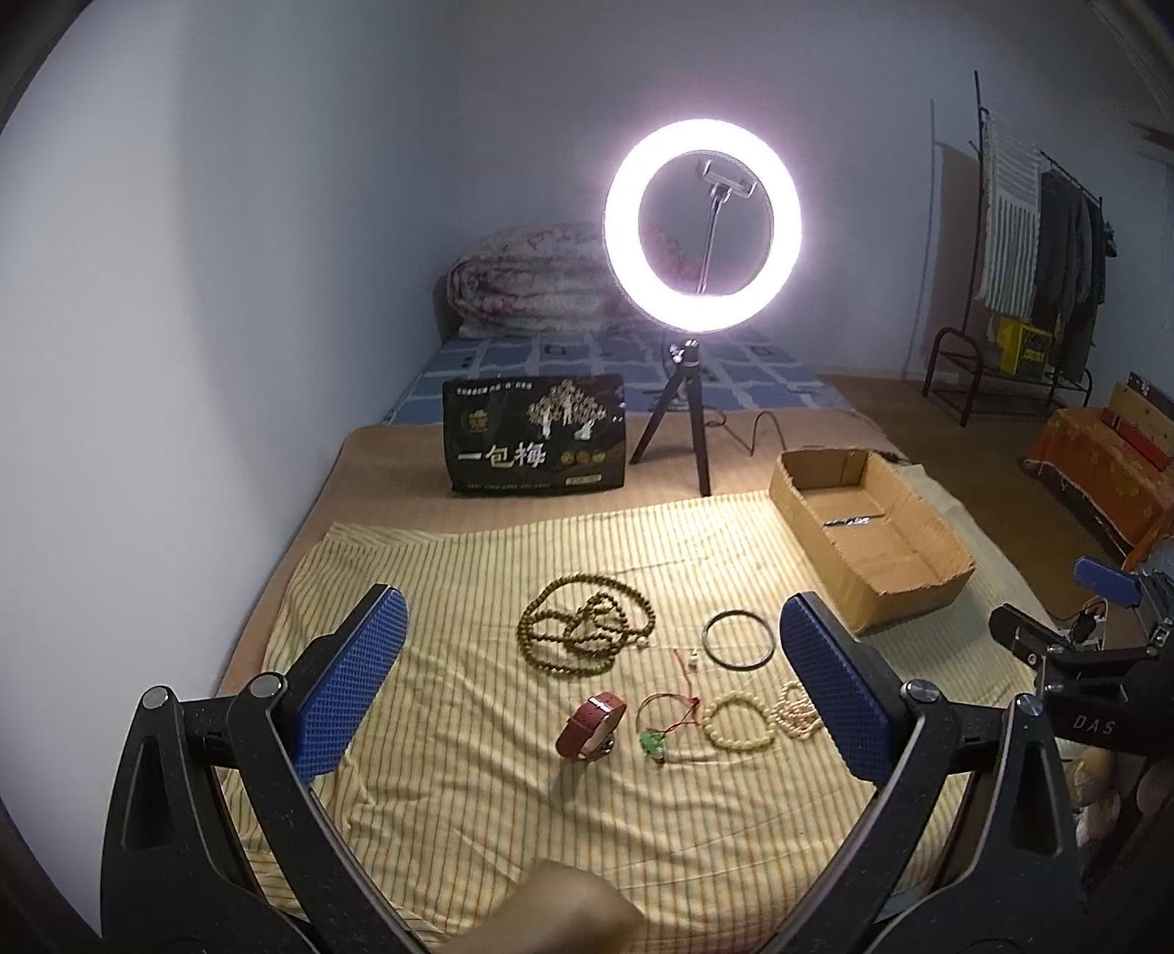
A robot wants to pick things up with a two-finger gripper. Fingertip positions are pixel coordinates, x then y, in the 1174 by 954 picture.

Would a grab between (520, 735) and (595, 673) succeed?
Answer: No

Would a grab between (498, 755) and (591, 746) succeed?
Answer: No

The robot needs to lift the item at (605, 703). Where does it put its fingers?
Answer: [[549, 722], [638, 729]]

